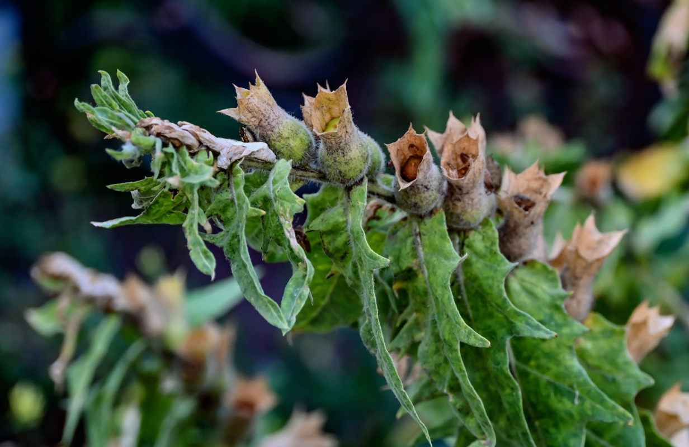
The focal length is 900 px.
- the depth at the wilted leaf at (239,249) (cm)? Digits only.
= 18.2
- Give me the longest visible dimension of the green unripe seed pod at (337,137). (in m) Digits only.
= 0.023
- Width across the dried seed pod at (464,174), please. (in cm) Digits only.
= 1.1
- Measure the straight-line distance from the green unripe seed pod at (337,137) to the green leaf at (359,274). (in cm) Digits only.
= 3.0
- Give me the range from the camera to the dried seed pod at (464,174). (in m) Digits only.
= 0.210
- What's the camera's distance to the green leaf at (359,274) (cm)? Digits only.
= 19.4
